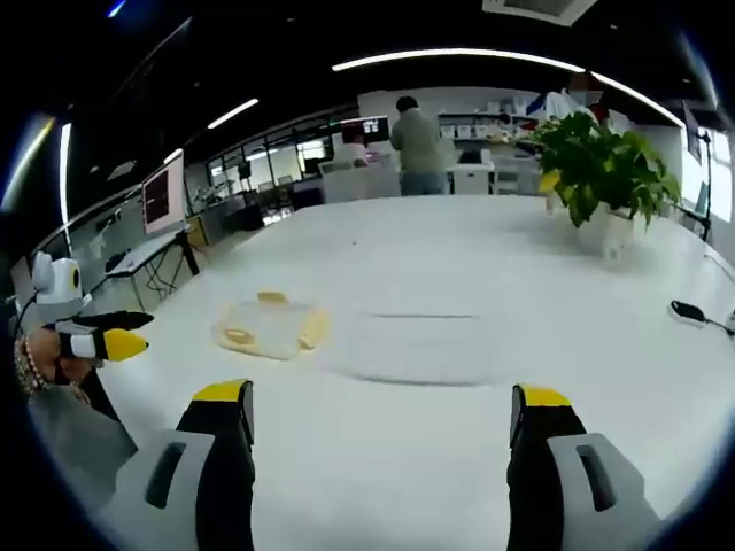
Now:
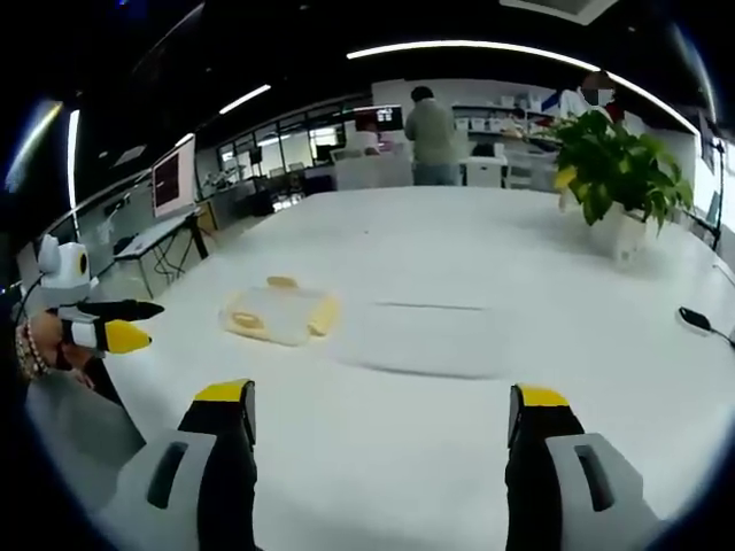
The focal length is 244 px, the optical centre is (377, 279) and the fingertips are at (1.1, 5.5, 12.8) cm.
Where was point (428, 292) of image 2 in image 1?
[418, 301]
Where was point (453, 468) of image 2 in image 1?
[450, 473]
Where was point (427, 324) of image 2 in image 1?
[418, 333]
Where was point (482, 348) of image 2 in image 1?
[474, 354]
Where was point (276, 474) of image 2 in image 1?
[275, 484]
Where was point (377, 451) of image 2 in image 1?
[372, 459]
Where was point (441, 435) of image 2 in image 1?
[437, 441]
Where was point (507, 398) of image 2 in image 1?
[508, 399]
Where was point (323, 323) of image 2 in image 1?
[313, 337]
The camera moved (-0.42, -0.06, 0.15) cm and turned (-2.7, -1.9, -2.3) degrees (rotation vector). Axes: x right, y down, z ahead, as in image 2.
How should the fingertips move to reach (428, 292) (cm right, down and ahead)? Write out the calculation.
Match in image 1: (418, 301)
Lens distortion: small
With the camera's turn undone = (418, 301) rotated by (2.7, 1.9, 2.3) degrees = (426, 291)
Shift in x = 426 − 428 = -2 px, too small to triangulate
Estimated depth ≈ 34.1 cm
Right of the camera ≈ 7.3 cm
Down from the camera ≈ 1.8 cm
From the fingertips = (right, down, depth) − fingertips = (7.3, 1.8, 34.1) − (1.1, 5.5, 12.8) = (6.2, -3.7, 21.3) cm
Would the fingertips close on that exact spot? no
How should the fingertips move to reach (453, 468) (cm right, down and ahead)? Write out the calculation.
Match in image 1: (450, 473)
Lens distortion: too large to triangulate
Estimated depth ≈ 13.8 cm
Right of the camera ≈ 5.8 cm
Down from the camera ≈ 14.6 cm
From the fingertips = (right, down, depth) − fingertips = (5.8, 14.6, 13.8) − (1.1, 5.5, 12.8) = (4.7, 9.1, 1.0) cm
Would the fingertips close on that exact spot? no
